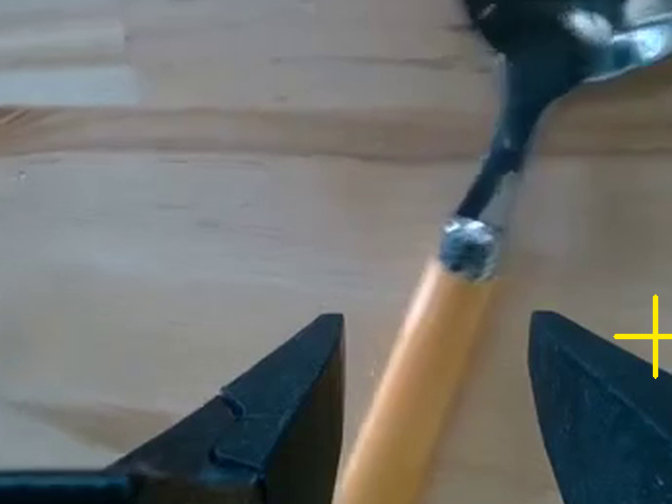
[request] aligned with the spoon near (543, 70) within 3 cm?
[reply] no
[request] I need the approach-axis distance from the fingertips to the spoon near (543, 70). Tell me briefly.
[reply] Looks like 0.9 cm.
